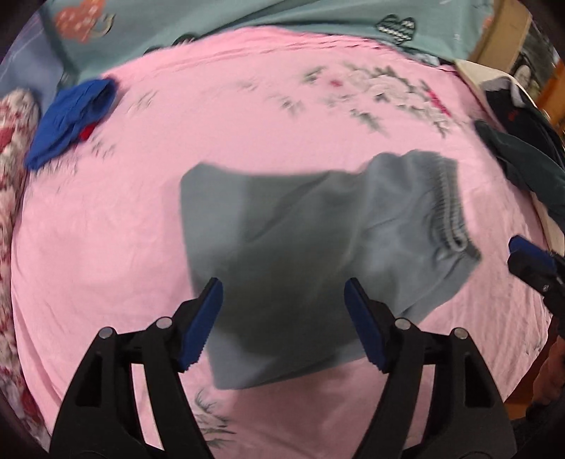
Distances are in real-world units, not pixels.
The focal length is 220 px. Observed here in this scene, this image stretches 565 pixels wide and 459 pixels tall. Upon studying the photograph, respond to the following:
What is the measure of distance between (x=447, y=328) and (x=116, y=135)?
488 millimetres

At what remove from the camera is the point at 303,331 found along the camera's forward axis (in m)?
0.149

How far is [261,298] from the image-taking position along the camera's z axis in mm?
157

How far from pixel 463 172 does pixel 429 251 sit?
8.03 inches

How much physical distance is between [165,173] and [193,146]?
4.7 cm

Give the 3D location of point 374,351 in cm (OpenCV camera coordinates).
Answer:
(3.6, 4.9, 6.8)

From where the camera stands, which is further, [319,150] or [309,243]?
[319,150]

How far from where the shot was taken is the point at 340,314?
0.151 meters

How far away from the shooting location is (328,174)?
0.699 feet

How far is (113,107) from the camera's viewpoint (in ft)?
0.839

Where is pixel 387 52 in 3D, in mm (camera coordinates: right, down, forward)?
(260, -423, 360)

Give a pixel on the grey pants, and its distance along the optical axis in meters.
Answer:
[304,254], 0.167 meters

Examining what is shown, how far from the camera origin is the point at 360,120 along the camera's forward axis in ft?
0.846

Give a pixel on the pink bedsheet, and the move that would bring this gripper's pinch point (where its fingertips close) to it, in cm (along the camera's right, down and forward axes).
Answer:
(106, 247), offset (-19.1, -0.9, 4.8)

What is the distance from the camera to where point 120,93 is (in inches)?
10.60

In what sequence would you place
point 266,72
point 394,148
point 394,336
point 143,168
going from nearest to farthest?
point 394,336 < point 143,168 < point 394,148 < point 266,72

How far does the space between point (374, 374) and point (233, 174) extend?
0.735 ft

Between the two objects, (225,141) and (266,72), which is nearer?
(225,141)

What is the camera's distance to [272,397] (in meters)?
0.136
